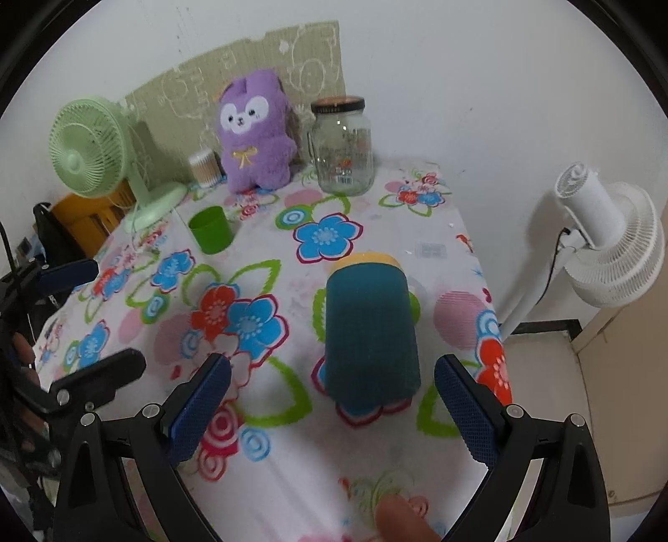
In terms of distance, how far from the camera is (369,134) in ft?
1.035

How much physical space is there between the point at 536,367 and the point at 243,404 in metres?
1.157

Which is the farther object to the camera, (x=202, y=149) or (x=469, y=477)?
(x=202, y=149)

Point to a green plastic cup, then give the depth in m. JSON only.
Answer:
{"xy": [209, 229], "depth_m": 0.292}

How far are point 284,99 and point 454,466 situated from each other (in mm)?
511

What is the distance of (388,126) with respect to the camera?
40.2cm

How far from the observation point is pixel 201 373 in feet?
0.298

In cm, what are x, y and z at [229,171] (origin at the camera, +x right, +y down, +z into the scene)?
(-17.8, -19.6, 39.1)

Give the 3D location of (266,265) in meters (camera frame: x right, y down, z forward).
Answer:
(-0.076, -0.022, 0.290)

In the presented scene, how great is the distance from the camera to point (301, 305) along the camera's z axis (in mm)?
247

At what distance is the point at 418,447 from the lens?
0.150 meters

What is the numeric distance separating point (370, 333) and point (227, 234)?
24.9 centimetres

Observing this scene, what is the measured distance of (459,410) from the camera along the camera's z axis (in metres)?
0.085

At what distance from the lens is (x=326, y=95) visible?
1.203 ft

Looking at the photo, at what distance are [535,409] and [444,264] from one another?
3.148 feet

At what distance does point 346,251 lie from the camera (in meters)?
0.287

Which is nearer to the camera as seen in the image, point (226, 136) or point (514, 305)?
point (226, 136)
